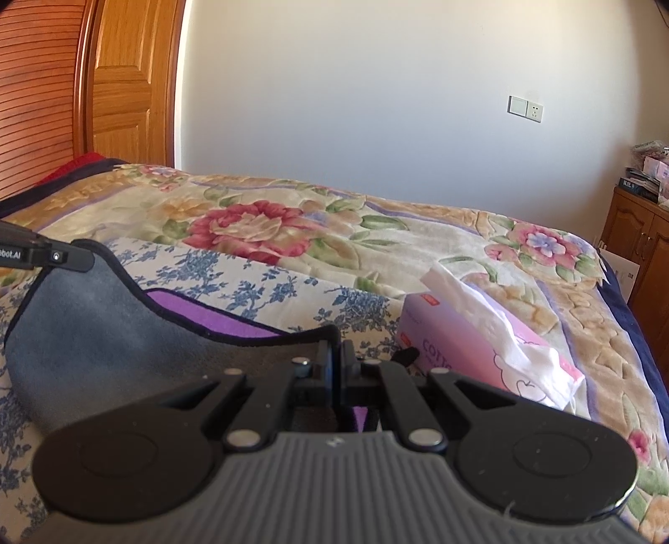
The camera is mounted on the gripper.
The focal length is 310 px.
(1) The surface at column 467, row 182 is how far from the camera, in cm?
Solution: 135.7
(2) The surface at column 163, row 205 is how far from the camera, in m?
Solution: 0.655
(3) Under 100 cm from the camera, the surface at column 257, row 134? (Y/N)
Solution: N
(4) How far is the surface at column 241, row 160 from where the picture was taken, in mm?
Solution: 1667
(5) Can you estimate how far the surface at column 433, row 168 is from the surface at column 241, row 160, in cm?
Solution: 107.3
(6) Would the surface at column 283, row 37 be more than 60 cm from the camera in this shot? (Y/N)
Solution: Y
